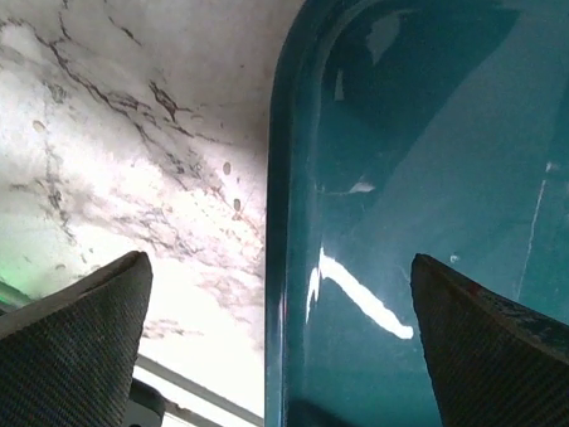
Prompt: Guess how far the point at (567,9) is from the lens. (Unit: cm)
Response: 16.8 centimeters from the camera.

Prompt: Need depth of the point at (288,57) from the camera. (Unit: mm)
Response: I'd estimate 173 millimeters.

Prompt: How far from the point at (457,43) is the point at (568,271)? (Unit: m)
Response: About 0.113 meters apart.

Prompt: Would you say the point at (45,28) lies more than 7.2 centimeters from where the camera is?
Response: yes

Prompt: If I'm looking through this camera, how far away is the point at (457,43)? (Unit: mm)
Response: Its depth is about 172 millimeters.

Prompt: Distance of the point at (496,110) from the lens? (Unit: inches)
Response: 7.2 inches or so.

